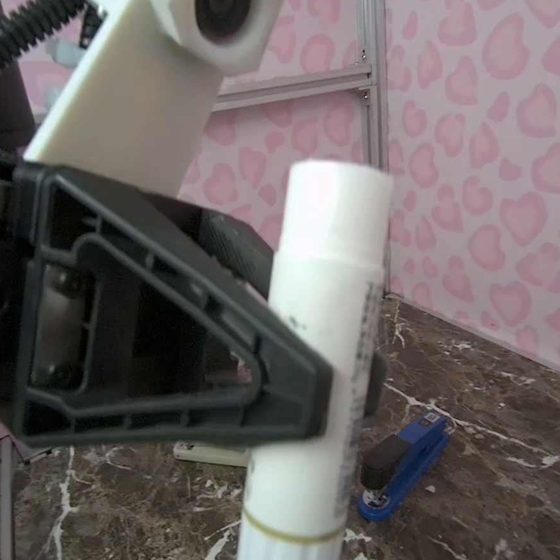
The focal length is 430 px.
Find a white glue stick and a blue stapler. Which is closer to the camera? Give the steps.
White glue stick: pixel (325, 289), depth ≈ 8.7 cm
Blue stapler: pixel (402, 456), depth ≈ 45.2 cm
Depths: 8.7 < 45.2
Closer: white glue stick
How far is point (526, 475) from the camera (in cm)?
47.5
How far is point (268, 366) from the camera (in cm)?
8.7
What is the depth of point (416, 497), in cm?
47.0
